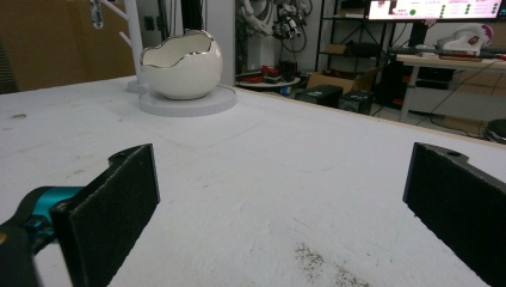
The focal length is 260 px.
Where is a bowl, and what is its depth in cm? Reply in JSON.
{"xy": [181, 63], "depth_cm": 37.7}
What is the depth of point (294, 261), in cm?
16.0
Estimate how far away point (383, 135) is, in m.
0.337
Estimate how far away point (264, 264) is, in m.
0.157
